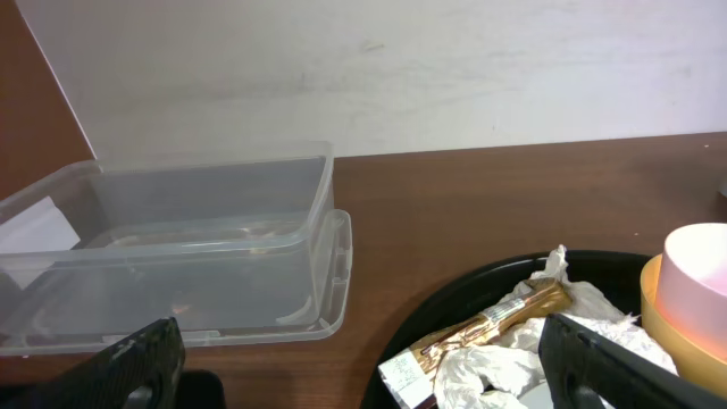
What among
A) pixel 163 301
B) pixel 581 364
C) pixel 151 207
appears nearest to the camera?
pixel 581 364

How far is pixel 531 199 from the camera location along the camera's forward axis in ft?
1.505

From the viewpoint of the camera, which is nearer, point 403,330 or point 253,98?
point 403,330

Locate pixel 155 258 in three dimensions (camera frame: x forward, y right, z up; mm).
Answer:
(268, -153, -38)

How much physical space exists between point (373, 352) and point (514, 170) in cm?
35.8

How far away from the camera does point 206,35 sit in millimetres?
542

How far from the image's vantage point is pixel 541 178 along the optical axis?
1.645 ft

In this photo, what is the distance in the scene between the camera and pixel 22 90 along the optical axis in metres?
0.529

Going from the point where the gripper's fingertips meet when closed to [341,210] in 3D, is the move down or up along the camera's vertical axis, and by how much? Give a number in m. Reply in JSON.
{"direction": "up", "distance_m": 0.027}

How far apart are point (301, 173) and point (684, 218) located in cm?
42.4

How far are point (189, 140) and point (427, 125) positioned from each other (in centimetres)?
40.4

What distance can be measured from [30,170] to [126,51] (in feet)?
0.726

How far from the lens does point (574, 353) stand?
0.264 ft

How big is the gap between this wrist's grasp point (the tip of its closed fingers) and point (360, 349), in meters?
0.214

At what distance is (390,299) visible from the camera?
337mm

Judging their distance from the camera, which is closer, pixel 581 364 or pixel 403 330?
pixel 581 364

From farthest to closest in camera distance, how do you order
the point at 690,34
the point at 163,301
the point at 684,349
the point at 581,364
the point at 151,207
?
the point at 690,34 → the point at 151,207 → the point at 163,301 → the point at 684,349 → the point at 581,364

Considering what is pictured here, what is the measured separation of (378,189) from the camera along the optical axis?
522 mm

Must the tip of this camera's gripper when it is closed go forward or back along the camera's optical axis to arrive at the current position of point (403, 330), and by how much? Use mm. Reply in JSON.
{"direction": "forward", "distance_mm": 180}

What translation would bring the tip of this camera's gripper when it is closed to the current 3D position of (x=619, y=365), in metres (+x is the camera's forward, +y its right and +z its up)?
(-0.028, 0.048, 0.004)

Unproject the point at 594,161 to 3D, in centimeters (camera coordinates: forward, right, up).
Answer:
(52.8, 33.1, 6.3)

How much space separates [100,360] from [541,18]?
0.608 meters

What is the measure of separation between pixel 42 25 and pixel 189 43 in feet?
0.725

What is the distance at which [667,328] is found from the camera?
22.8 centimetres

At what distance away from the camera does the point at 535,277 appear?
312 millimetres

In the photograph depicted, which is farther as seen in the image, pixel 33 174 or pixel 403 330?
pixel 33 174

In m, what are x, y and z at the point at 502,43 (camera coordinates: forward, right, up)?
(0.531, 0.200, 0.235)
